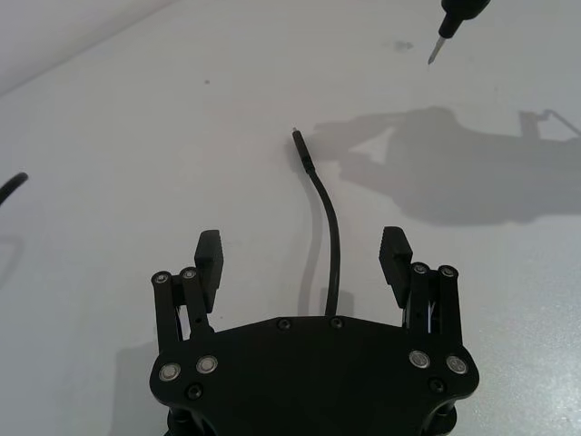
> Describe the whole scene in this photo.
A black two-fingered gripper reaches in from the bottom edge over a plain, pale surface. A thin black cable rises from behind the gripper's body, and a large shadow falls to its right. The end of a dark cord-like object shows at the left edge, and a black object with a thin metallic tip pokes in at the top right.
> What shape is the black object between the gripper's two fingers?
Long, thin and slightly curved
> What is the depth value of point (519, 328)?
7.3 in
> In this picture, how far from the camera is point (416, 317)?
4.9 in
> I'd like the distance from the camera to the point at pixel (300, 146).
11.1 in
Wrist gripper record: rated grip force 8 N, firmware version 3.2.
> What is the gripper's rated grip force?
8 N
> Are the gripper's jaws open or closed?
Open
